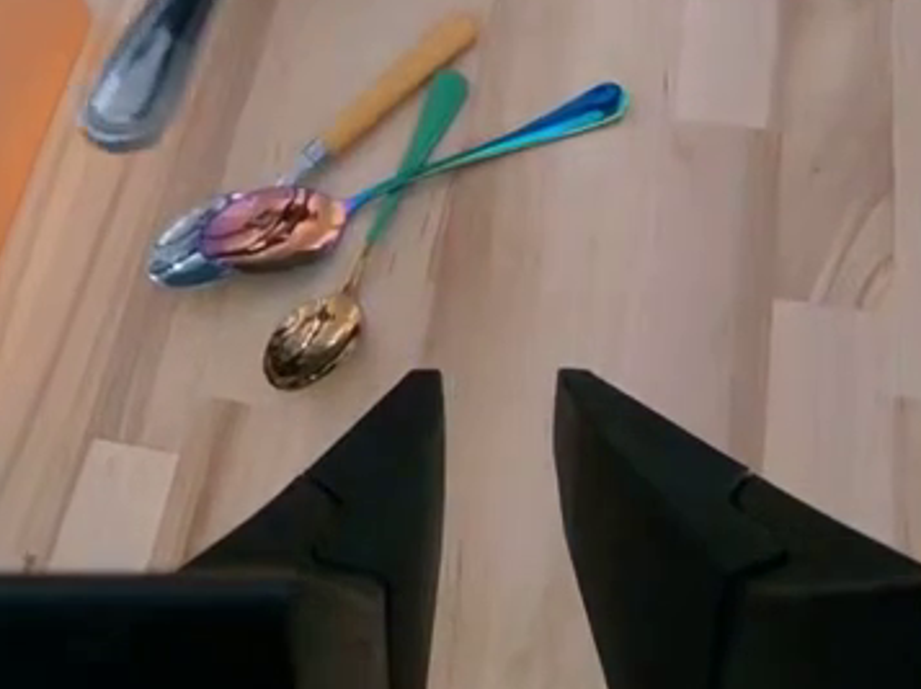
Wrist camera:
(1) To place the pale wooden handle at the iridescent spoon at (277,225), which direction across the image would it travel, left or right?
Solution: Left.
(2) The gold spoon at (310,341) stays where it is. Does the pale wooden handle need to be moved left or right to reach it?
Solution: Left.
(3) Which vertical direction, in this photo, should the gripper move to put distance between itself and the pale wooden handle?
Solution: Down.
